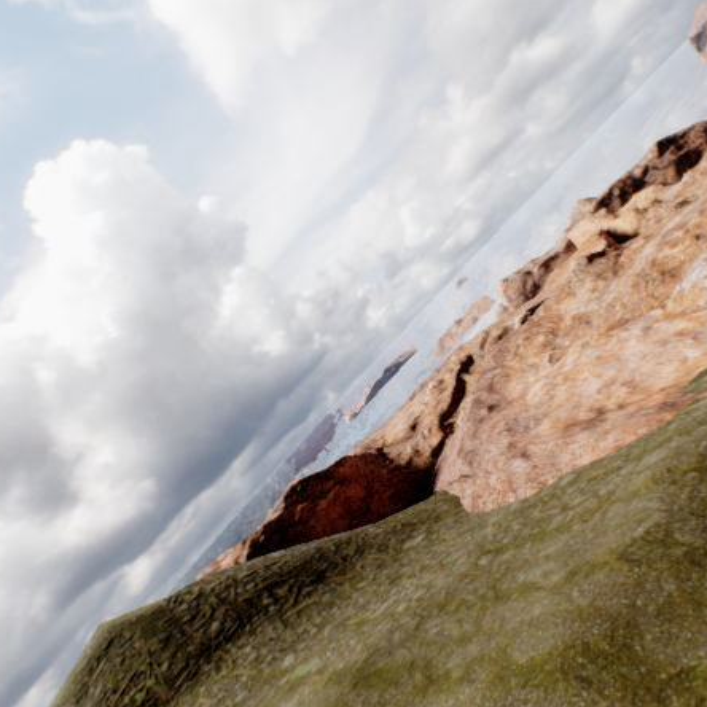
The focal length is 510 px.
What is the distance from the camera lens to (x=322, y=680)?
16.0 m

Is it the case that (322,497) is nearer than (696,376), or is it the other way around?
(696,376)

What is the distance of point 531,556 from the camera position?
15046 millimetres

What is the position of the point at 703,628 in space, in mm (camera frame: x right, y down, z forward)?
(5822, 4577, 7847)

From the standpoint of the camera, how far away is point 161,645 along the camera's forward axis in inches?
1002

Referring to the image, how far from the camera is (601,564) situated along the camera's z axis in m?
10.8

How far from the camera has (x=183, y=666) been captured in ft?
77.9

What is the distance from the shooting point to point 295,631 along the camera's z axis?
22.9 metres

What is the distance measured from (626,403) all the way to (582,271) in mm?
27265

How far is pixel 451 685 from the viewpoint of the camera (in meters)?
10.8

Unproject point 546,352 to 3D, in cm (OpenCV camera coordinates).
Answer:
(1594, 4, 4062)

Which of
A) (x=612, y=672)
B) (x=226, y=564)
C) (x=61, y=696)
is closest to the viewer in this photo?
(x=612, y=672)

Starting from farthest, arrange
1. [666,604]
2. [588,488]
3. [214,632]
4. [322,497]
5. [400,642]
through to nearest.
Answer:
[322,497] → [214,632] → [588,488] → [400,642] → [666,604]

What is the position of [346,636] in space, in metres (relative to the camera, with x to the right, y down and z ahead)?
(-0.21, 11.02, 19.32)

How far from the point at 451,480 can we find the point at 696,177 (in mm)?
37810

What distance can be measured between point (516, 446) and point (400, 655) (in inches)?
571

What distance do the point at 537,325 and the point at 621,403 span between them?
25.6 metres

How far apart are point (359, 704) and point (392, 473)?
36077mm

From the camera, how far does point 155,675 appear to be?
23.9 m

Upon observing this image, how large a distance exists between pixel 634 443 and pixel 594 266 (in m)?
32.8

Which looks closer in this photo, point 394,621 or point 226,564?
point 394,621

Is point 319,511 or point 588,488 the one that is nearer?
point 588,488

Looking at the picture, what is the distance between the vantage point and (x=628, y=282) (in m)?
36.1
